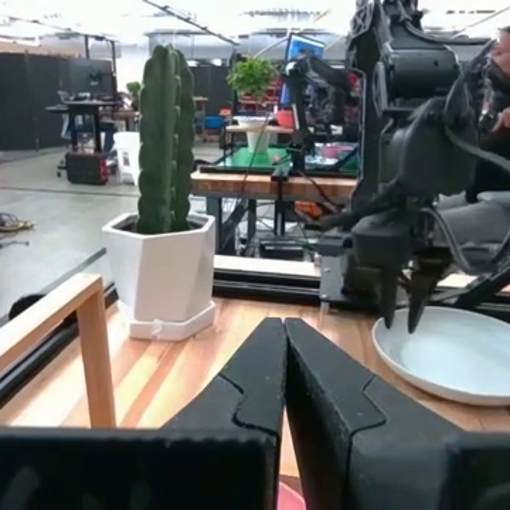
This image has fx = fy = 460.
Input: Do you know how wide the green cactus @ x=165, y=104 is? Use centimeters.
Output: Around 6 centimeters.
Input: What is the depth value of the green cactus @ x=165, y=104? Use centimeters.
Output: Around 52 centimeters.
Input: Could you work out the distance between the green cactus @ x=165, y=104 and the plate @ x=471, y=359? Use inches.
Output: Around 18 inches.
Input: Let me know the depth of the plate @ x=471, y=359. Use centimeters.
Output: Around 55 centimeters.
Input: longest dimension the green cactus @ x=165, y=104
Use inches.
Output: Around 8 inches.
